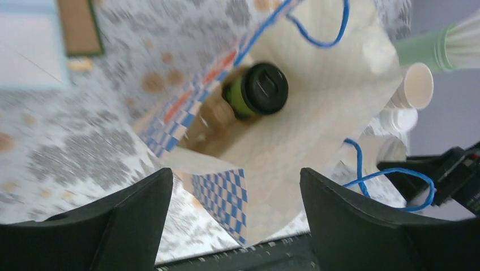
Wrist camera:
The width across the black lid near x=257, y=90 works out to 7.8 cm.
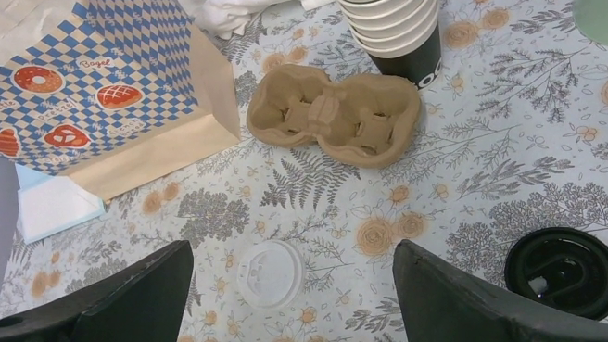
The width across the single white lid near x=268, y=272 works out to 8.3 cm.
